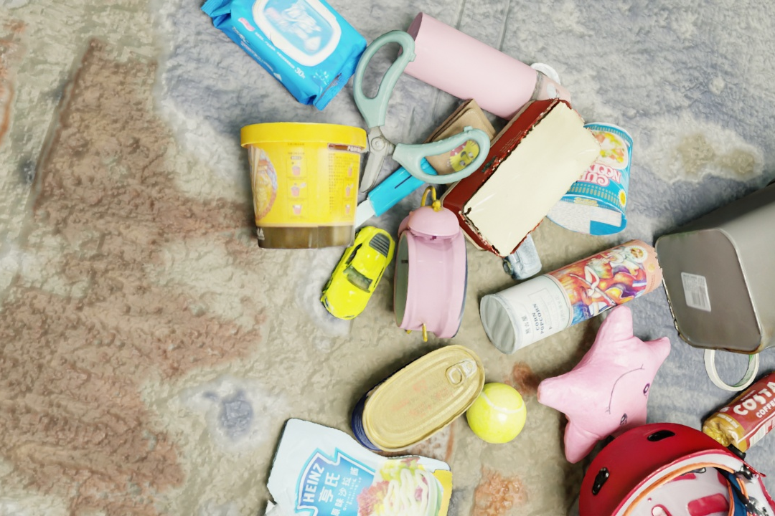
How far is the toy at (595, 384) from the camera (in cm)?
77.9
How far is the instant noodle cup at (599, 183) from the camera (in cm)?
78.0
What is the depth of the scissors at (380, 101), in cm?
68.3
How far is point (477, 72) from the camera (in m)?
0.713
